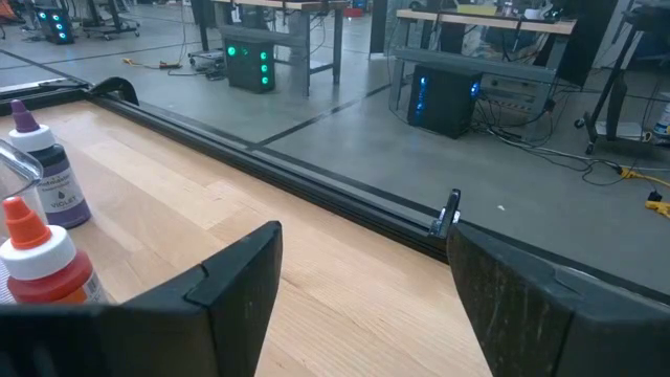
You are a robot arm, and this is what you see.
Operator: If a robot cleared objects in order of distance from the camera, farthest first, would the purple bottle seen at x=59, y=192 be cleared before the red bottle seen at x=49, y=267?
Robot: yes
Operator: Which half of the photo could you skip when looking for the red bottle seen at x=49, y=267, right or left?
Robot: right
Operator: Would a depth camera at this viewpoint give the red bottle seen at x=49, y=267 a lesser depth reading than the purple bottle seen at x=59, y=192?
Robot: yes
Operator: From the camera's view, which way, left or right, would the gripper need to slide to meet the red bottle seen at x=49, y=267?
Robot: left
